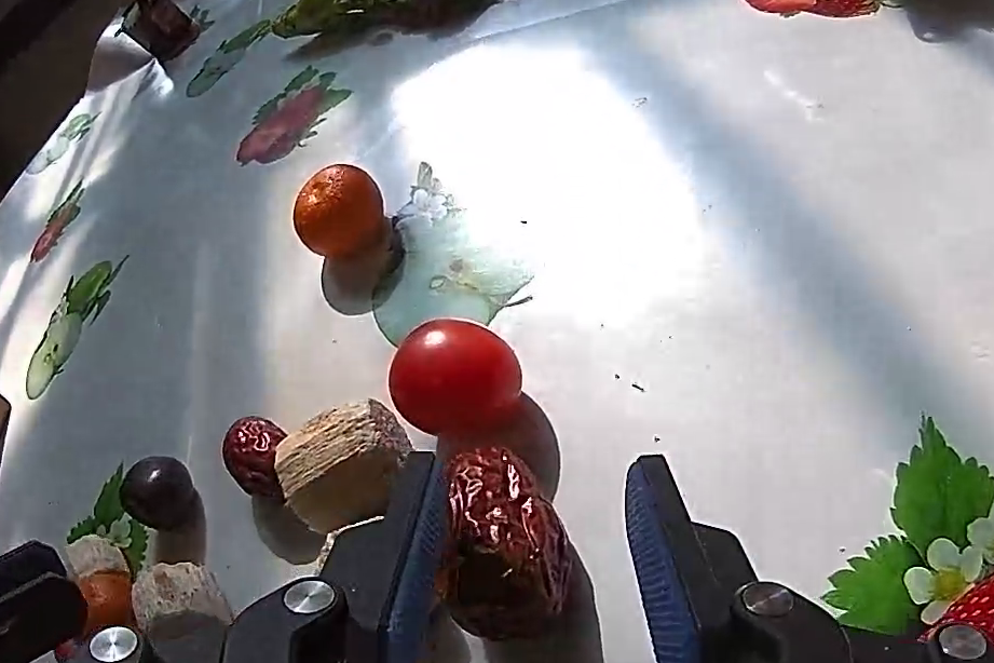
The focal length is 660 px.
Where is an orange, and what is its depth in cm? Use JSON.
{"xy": [338, 208], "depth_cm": 21.8}
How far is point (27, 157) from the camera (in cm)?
163.4
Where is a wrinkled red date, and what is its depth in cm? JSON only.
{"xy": [506, 554], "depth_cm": 12.2}
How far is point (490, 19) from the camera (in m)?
0.306
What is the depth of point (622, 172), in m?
0.206
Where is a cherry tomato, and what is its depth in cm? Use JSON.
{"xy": [452, 369], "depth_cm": 15.4}
